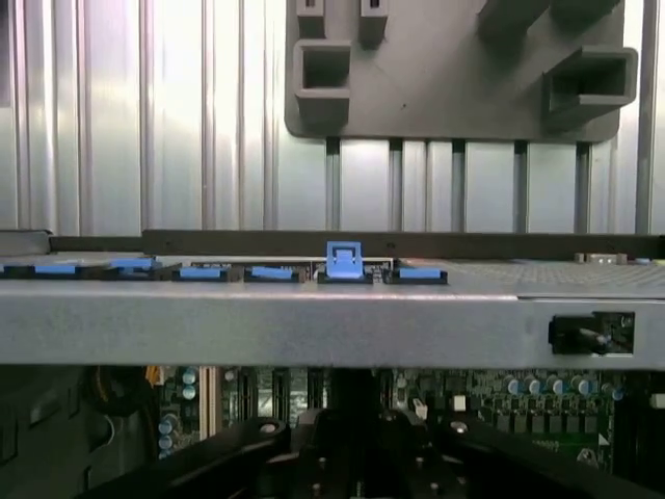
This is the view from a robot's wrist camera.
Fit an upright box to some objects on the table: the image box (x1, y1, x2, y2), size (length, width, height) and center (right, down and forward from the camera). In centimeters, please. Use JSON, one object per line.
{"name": "gray plastic fixture", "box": [293, 40, 351, 130], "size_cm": [3.6, 2.9, 4.4], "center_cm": [-0.5, -9.0, 23.2]}
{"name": "gray plastic fixture", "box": [542, 46, 638, 131], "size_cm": [3.4, 3.2, 4.2], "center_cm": [14.3, -8.9, 23.3]}

